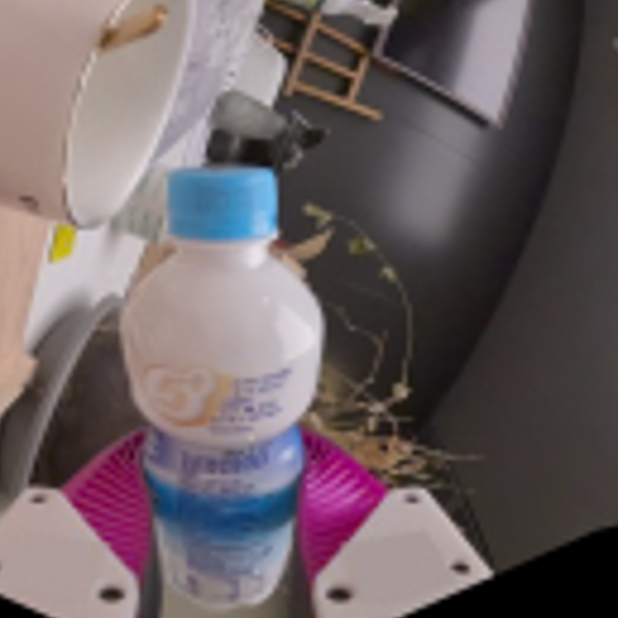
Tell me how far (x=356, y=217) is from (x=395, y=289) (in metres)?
0.529

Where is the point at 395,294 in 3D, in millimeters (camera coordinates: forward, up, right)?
(2637, 84, 555)

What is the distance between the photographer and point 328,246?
2.470 metres

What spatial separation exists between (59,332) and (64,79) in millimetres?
297

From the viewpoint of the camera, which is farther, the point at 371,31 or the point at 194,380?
the point at 371,31

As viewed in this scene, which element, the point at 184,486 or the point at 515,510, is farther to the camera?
the point at 515,510

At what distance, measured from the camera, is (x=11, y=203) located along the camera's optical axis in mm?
88

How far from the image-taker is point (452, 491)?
2391 mm

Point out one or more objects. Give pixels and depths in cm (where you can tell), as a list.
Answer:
- white cup (16, 74): 6.0 cm
- clear plastic water bottle (222, 361)

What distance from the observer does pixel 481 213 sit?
8.130ft

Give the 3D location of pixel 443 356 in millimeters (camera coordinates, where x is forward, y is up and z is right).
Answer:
(2861, -347, 962)

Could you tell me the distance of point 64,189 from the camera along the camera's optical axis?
8.0cm

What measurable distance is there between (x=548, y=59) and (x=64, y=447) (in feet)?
10.432

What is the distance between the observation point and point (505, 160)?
7.746 ft

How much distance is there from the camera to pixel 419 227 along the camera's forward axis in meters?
2.474

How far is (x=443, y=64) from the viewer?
2.036 m

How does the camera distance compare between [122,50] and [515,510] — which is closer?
[122,50]

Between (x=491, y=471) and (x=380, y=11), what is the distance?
93.80 inches
